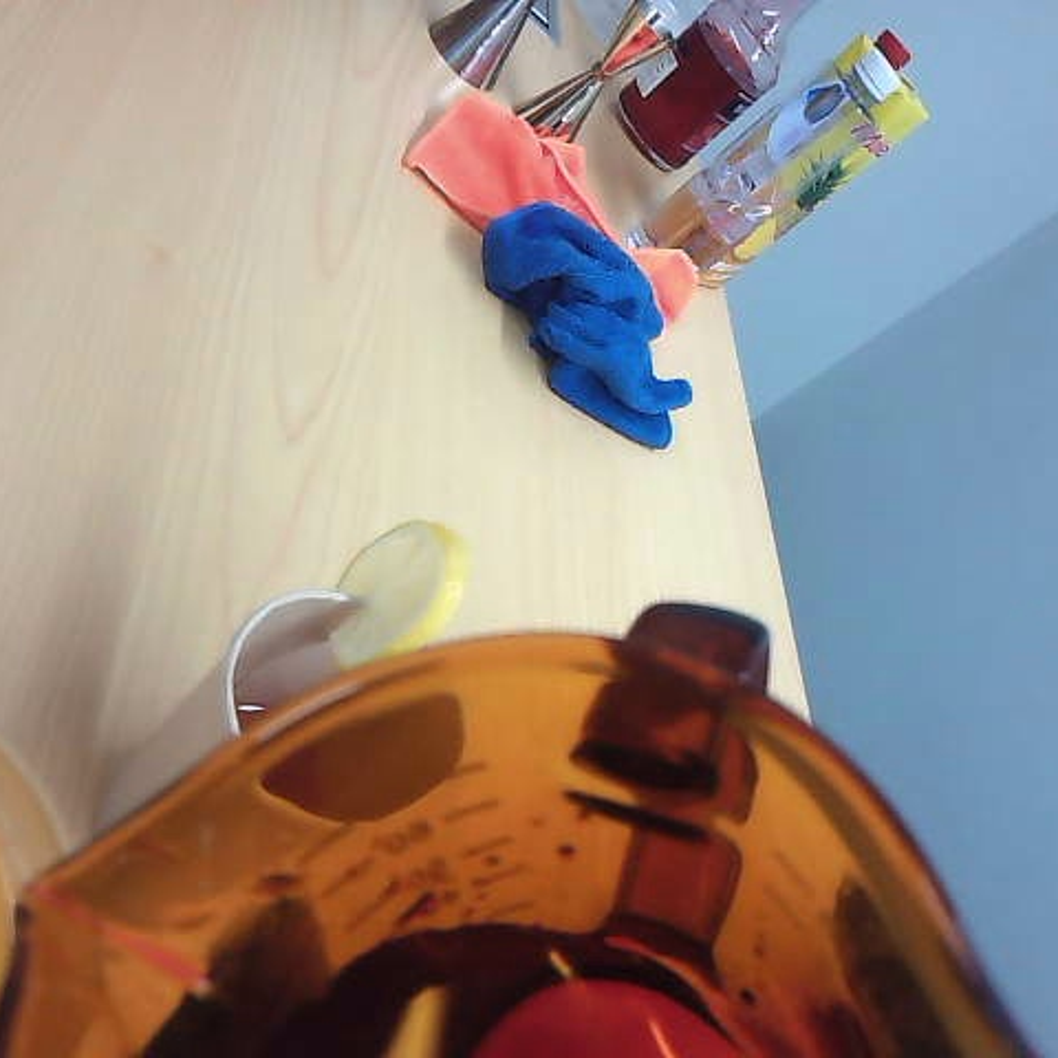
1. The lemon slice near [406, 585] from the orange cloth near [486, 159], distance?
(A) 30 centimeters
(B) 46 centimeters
(B) 46 centimeters
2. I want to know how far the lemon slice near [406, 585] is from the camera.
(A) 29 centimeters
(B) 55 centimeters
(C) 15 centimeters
(A) 29 centimeters
